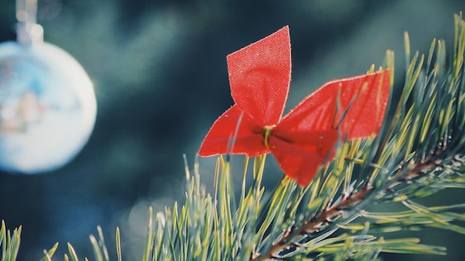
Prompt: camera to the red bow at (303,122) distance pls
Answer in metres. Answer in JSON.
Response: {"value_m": 0.253}

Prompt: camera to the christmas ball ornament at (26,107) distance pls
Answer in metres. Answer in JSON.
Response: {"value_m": 0.421}

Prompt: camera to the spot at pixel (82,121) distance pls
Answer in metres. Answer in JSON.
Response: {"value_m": 0.435}

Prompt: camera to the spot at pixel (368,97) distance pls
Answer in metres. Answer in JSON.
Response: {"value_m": 0.239}

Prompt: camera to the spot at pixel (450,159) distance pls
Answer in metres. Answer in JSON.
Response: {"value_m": 0.239}

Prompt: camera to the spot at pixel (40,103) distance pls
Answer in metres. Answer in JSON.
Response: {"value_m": 0.422}

